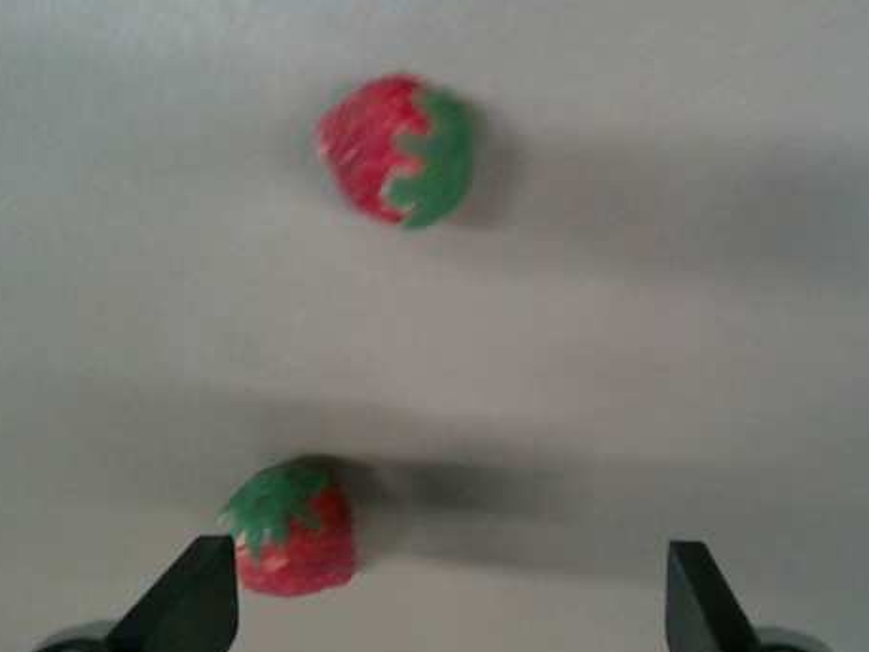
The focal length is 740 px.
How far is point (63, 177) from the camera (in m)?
0.178
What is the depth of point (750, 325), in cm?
18.2
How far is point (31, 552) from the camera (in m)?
0.207
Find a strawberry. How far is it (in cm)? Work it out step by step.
Pixel: (285, 518)
Opposite edges: (272, 469), (307, 591)
Span in pixels = sqrt((307 - 272)^2 + (591 - 469)^2) = 127 px
Real span: about 3.1 cm
Depth = focal length * real span / span in pixels = 740 * 3.1 / 127 = 18.1 cm
